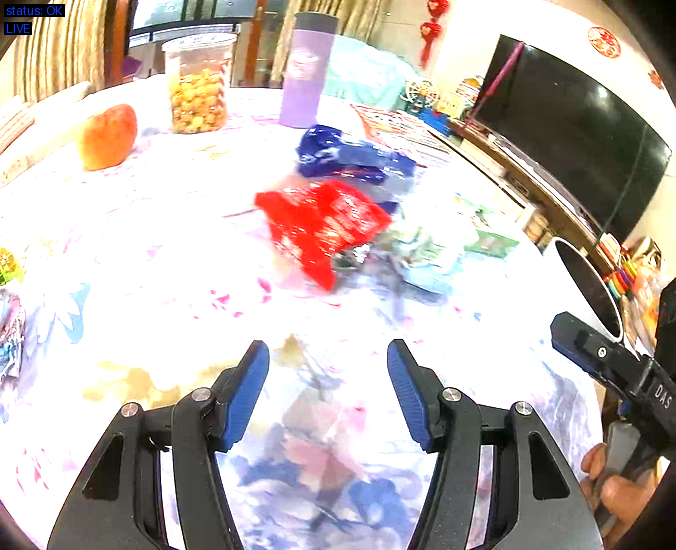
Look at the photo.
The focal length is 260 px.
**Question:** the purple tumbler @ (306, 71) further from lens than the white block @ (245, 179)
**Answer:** yes

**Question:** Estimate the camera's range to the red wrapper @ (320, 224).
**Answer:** approx. 146 mm

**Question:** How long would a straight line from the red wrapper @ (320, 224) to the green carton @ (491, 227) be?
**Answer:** approx. 185 mm

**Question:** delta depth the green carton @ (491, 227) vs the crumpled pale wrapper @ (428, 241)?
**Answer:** approx. 62 mm

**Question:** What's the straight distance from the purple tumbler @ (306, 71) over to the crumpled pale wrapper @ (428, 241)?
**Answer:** approx. 310 mm

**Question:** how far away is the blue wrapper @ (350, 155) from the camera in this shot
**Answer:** approx. 172 mm

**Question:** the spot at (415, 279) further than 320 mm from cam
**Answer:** no

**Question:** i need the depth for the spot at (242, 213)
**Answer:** approx. 190 mm

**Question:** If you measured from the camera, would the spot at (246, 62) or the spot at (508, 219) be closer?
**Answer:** the spot at (508, 219)

